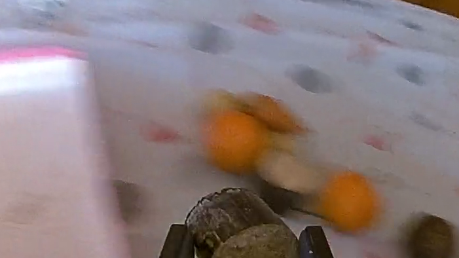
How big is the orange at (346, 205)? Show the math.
True size ≈ 3.5 cm
Edge pixels: (331, 223), (368, 181)
Size in the image = √((368 - 331)² + (223 - 181)²) = 56 px
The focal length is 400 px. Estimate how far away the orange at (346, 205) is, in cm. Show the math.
Depth = focal length × true size / size in the image = 400 × 3.5 / 56 = 25.0 cm
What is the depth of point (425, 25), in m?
0.53
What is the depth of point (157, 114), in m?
0.28
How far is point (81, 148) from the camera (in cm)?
23.8
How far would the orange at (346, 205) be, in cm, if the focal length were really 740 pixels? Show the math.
Depth = focal length × true size / size in the image = 740 × 3.5 / 56 = 46.2 cm
